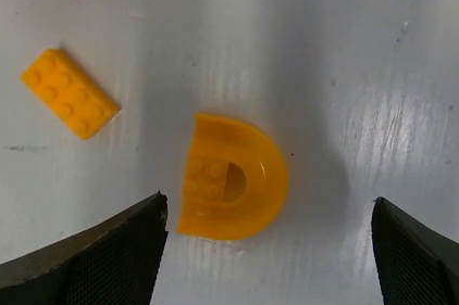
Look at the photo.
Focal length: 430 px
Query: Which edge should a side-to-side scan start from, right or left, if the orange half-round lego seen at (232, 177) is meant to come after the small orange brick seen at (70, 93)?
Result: Left
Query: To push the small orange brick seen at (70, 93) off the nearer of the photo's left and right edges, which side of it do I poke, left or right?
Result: Right
